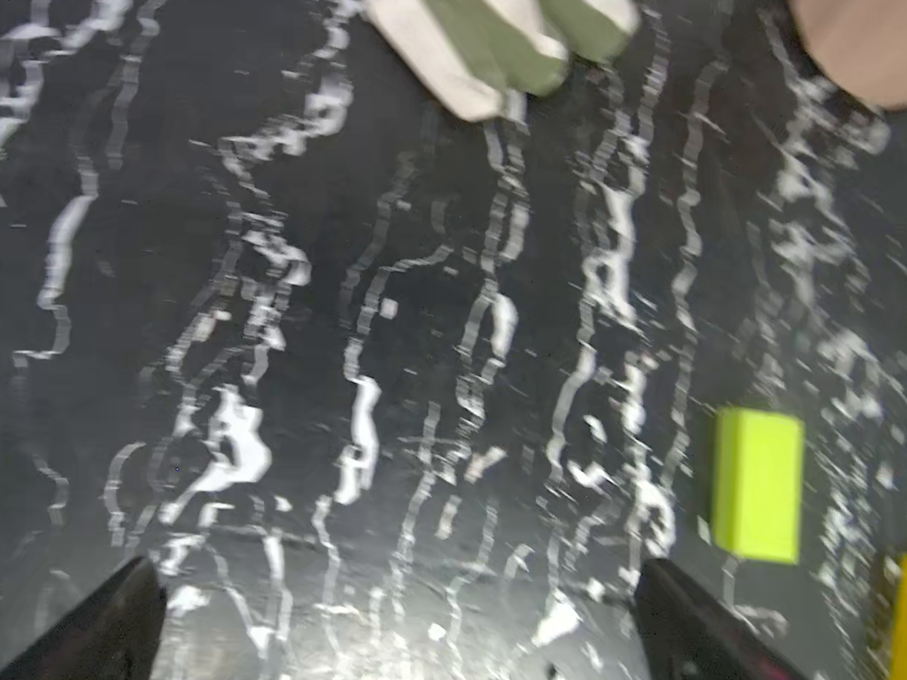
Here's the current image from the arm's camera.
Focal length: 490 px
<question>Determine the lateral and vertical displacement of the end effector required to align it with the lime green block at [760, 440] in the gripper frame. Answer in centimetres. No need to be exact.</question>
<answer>16 centimetres right, 6 centimetres down</answer>
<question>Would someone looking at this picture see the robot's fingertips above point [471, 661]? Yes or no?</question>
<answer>yes</answer>
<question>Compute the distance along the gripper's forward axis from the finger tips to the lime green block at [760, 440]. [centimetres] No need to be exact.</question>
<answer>around 11 centimetres</answer>
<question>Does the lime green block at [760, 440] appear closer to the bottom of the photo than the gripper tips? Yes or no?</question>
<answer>no</answer>
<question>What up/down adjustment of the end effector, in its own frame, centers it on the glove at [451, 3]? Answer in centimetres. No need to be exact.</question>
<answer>11 centimetres up</answer>
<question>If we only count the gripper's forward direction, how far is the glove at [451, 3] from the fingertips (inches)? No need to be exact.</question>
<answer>around 8 inches</answer>
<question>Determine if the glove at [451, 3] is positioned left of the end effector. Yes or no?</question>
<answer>no</answer>
